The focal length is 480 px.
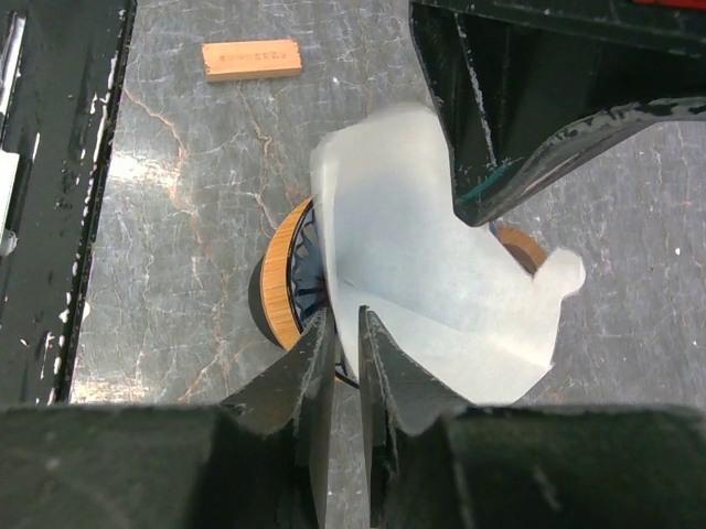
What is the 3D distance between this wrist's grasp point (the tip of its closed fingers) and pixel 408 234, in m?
0.05

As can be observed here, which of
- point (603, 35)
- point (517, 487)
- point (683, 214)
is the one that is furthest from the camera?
point (683, 214)

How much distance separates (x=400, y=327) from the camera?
0.628 ft

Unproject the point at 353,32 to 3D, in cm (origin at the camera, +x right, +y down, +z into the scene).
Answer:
(0.1, -20.2, 41.3)

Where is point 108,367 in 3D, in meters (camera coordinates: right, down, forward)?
(-0.171, 0.072, 0.332)

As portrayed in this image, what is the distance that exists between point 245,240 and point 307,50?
0.17 meters

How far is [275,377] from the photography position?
9.1 cm

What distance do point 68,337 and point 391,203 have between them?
270 mm

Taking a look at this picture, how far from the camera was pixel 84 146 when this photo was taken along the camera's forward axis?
34.0 cm

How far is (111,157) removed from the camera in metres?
0.34

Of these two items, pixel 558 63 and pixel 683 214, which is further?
pixel 683 214

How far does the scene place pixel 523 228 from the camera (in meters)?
0.45

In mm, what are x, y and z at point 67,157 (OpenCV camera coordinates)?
(-202, -76, 336)

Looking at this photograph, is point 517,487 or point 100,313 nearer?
point 517,487

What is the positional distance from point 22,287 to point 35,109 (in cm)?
12.5

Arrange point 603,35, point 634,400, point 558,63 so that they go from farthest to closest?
point 634,400
point 558,63
point 603,35

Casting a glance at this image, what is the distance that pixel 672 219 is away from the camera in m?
0.51

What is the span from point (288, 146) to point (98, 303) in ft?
0.61

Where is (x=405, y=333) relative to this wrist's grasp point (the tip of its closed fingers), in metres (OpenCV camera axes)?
(0.023, 0.010, 0.042)

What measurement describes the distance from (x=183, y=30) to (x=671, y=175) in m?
0.50

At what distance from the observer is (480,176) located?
0.490ft

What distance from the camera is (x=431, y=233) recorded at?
0.609ft

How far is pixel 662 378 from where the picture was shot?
0.48 m

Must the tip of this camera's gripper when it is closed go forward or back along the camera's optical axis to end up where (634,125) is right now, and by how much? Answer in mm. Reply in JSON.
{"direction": "back", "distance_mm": 60}

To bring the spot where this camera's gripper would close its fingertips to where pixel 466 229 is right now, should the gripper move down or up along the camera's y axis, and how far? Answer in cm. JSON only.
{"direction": "up", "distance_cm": 3.1}

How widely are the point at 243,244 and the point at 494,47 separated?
278 millimetres
